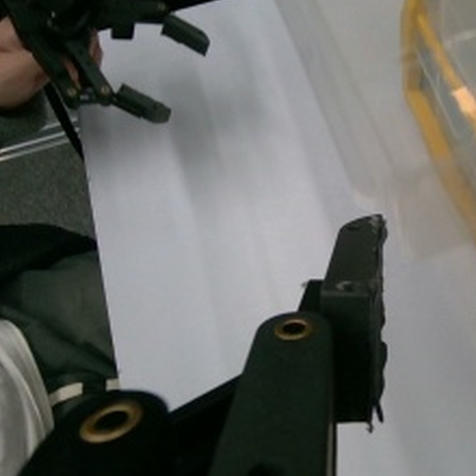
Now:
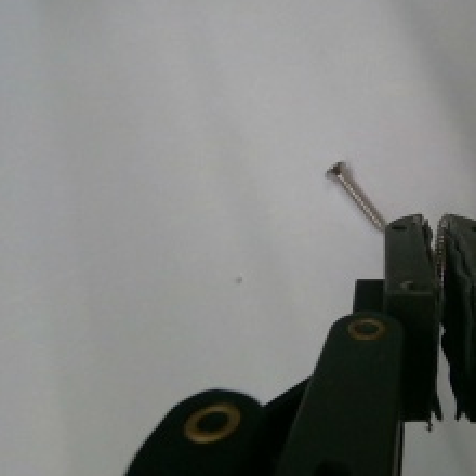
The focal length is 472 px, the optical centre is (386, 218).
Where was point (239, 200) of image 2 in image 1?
[271, 289]
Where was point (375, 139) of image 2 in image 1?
[318, 270]
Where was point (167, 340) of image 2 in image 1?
[247, 335]
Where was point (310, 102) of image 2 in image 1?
[296, 256]
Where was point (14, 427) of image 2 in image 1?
[197, 361]
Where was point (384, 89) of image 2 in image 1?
[322, 252]
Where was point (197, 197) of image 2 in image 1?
[257, 288]
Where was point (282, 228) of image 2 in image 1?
[286, 299]
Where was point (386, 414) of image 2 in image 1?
on the gripper
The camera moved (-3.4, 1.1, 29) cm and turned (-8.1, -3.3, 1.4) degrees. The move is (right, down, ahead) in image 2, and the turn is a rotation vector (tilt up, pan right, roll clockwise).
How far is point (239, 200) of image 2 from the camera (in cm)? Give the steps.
Same point in image 1: (271, 289)
Lens distortion: small
With the camera's turn undone = (271, 289) rotated by (8.1, 3.3, -1.4) degrees = (302, 224)
Shift in x = 302 − 239 = 63 px
Pixels from centre = 302 − 386 = -84 px
Depth = (focal length × move right − pixels from centre × move ahead) / shift = (472 × (-3.4) − (-84) × 29) / 63 = (-1604.8 − (-2436)) / 63 = 831.2 / 63 = 13.2 cm
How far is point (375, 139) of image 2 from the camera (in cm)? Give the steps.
Same point in image 1: (318, 270)
Lens distortion: small
With the camera's turn undone = (318, 270) rotated by (8.1, 3.3, -1.4) degrees = (346, 204)
Shift in y = 204 − 139 = 65 px
Pixels from centre = 204 − 218 = -14 px
Depth = (focal length × move down − pixels from centre × move ahead) / shift = (472 × 1.1 − (-14) × 29) / 65 = (519.2 − (-406)) / 65 = 925.2 / 65 = 14.2 cm
